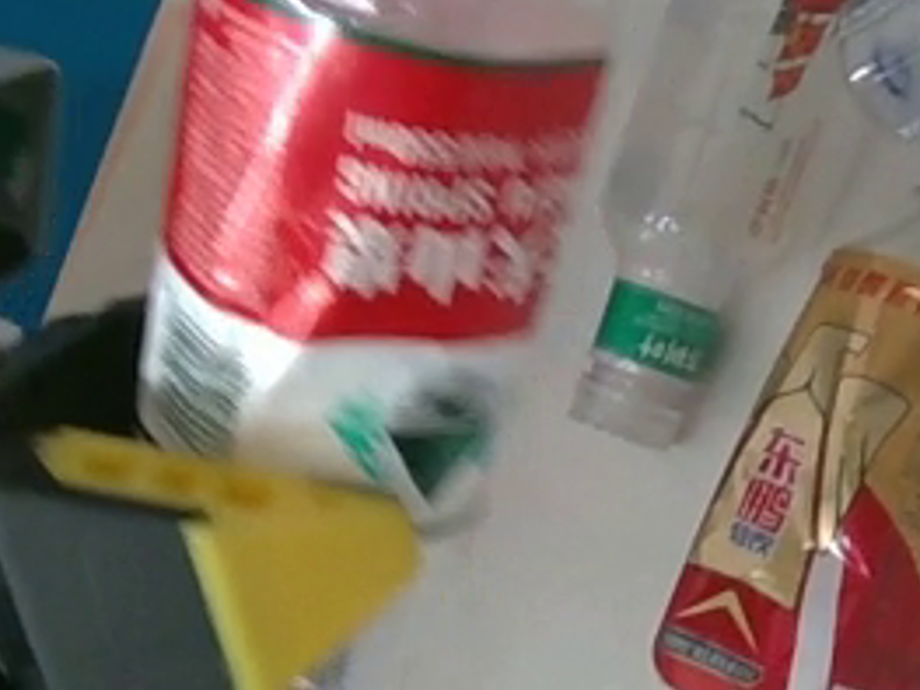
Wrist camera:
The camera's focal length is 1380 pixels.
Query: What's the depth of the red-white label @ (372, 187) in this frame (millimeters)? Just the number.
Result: 207
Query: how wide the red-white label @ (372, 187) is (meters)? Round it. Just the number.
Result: 0.06
